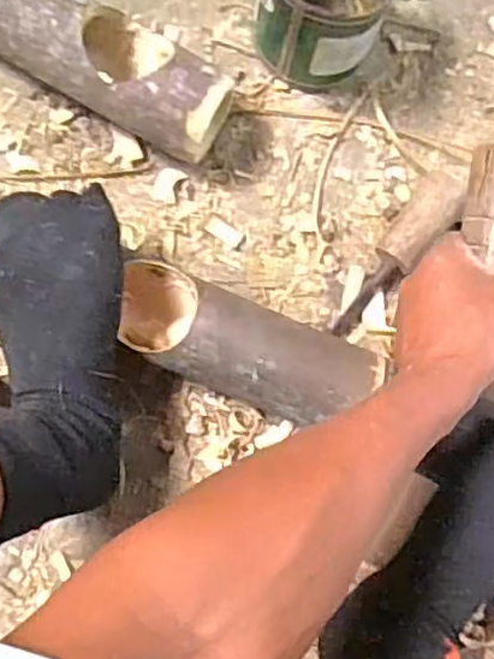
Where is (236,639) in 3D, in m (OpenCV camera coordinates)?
(-0.004, 0.113, 0.263)

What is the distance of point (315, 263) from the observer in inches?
23.88

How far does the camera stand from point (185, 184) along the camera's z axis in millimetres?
608

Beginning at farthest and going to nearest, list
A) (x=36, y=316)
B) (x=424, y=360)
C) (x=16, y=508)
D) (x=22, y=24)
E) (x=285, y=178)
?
(x=285, y=178)
(x=22, y=24)
(x=36, y=316)
(x=16, y=508)
(x=424, y=360)

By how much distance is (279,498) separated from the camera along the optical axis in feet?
0.99

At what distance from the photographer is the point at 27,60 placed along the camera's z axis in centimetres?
56.4

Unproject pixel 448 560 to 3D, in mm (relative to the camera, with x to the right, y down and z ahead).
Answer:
(133, 152, 470)

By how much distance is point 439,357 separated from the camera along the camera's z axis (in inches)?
15.77

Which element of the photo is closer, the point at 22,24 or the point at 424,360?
the point at 424,360

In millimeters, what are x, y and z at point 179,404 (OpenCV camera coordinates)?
(-53, 60, 585)

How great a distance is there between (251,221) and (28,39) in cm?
20.6

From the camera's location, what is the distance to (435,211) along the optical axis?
0.58 m

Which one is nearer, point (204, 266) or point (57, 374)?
point (57, 374)

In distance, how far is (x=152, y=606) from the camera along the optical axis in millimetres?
251

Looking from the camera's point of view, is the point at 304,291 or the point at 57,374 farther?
the point at 304,291

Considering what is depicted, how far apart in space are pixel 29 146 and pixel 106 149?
0.194 feet

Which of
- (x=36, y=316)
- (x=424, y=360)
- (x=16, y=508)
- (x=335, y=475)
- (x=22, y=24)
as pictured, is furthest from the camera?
(x=22, y=24)

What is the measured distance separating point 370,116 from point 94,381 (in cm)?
31.9

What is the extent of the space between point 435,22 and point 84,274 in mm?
373

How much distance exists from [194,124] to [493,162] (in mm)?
214

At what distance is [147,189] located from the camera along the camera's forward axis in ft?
2.00

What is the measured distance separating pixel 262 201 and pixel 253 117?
69mm

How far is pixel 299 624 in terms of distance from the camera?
0.947ft
